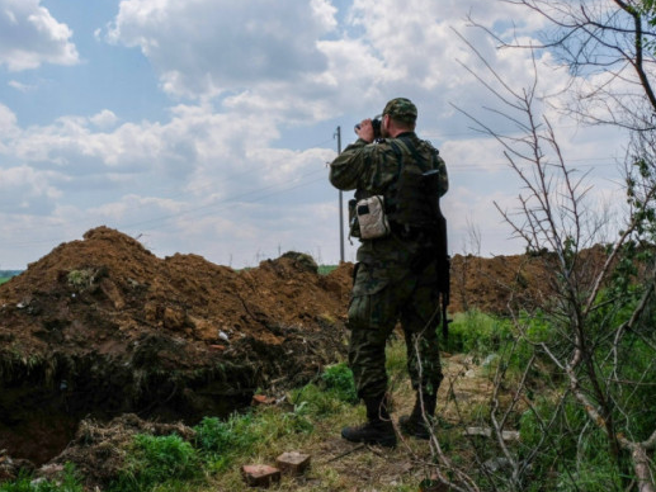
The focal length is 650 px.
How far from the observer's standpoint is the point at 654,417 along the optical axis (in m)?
4.04

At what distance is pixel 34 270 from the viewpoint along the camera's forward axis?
8.32m

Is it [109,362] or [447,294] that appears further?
[109,362]

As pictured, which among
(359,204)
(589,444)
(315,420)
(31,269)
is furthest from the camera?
(31,269)

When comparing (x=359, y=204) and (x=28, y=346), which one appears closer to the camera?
(x=359, y=204)

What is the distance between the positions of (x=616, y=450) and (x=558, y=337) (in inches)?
82.5

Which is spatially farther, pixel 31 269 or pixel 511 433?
pixel 31 269

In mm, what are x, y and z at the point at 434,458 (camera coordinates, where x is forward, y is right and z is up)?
(3137, 513, -1022)

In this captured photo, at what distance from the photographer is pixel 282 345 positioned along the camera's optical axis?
287 inches

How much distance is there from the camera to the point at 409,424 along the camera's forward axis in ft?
14.9

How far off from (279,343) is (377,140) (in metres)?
3.57

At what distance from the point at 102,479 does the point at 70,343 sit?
117 inches

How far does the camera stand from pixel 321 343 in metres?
7.73

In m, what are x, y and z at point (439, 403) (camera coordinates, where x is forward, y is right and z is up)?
(5.08, 0.87, -1.23)

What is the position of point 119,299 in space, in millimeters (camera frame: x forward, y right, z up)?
(7434, -2348, -608)

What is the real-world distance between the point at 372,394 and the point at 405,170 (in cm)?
152

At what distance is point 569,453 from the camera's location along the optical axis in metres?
3.77

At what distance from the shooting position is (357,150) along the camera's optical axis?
4410 millimetres

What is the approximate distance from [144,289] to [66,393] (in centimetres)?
166

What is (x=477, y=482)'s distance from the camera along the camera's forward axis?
3.22 meters

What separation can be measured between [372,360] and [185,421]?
8.24 feet

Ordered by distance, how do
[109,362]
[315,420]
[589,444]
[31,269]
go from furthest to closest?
[31,269] → [109,362] → [315,420] → [589,444]

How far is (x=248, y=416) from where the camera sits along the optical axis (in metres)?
5.25
